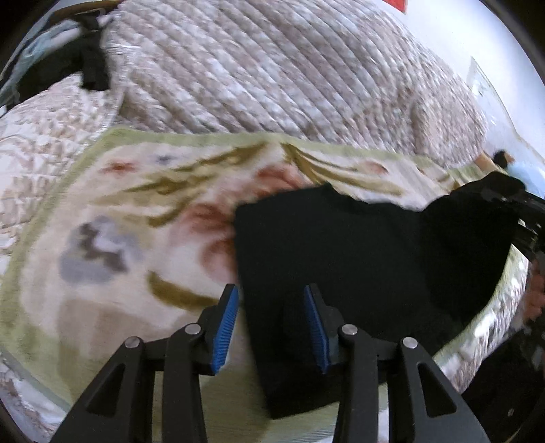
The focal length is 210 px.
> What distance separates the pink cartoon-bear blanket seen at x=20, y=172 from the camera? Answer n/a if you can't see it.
n/a
> How far off is the floral blanket seen at x=112, y=238 from whoever took this picture? Answer n/a if you can't see it.
16.1cm
